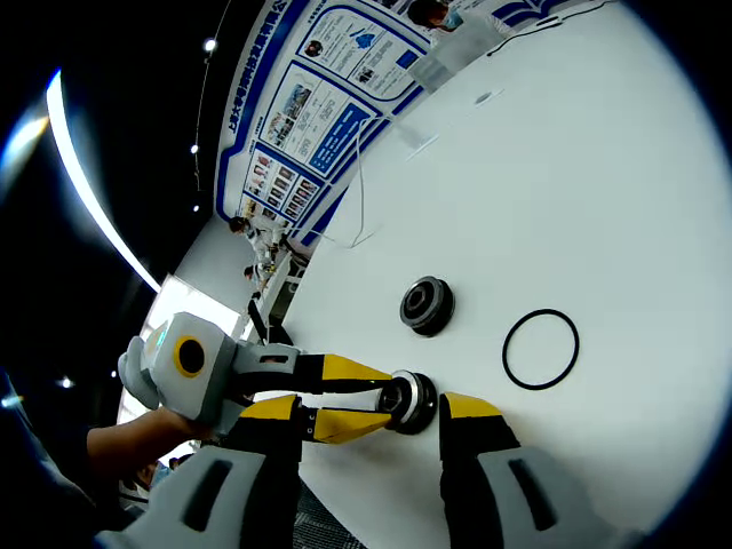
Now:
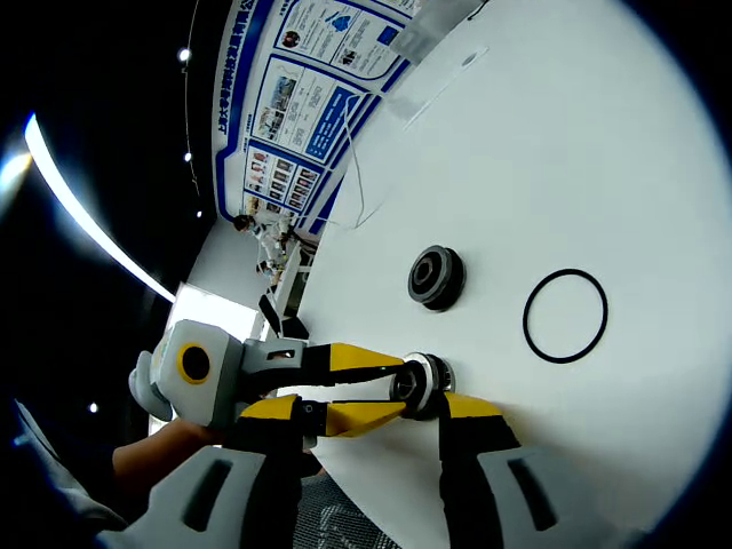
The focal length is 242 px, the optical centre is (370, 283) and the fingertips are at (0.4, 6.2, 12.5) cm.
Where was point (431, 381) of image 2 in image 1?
[416, 397]
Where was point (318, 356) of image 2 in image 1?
[311, 364]
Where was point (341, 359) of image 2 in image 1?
[333, 369]
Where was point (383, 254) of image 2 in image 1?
[377, 277]
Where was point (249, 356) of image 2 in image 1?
[242, 356]
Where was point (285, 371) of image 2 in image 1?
[276, 375]
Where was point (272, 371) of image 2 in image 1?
[263, 373]
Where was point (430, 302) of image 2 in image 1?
[420, 327]
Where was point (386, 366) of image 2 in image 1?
[375, 380]
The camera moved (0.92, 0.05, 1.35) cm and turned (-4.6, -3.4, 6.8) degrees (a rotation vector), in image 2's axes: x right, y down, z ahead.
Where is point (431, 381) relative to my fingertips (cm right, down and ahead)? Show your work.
Same point in image 1: (416, 397)
Lens distortion: too large to triangulate
Depth by eye ~ 11.9 cm
Right of the camera ~ 3.2 cm
Down from the camera ~ 5.2 cm
From the fingertips = (right, down, depth) - fingertips = (3.2, 5.2, 11.9) - (0.4, 6.2, 12.5) = (2.8, -1.0, -0.6) cm
Would the fingertips close on that exact spot? maybe
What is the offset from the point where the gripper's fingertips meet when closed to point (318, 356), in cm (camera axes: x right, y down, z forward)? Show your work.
Same point in image 1: (311, 364)
Lens distortion: small
Corrected for the turn = (311, 364) rotated by (4.6, 3.4, -6.8) degrees = (336, 347)
Parallax in x = 336 - 318 = 18 px
Pixels from centre = 336 - 370 = -34 px
Depth = (focal length * move right - pixels from centre * move ahead) / parallax = (242 * 0.92 - (-34) * 1.35) / 18 = (222.64 - (-45.9)) / 18 = 268.54 / 18 = 14.9 cm
Right of the camera ~ -3.4 cm
Down from the camera ~ 4.7 cm
From the fingertips = (right, down, depth) - fingertips = (-3.4, 4.7, 14.9) - (0.4, 6.2, 12.5) = (-3.8, -1.5, 2.4) cm
Would the fingertips close on that exact spot? no
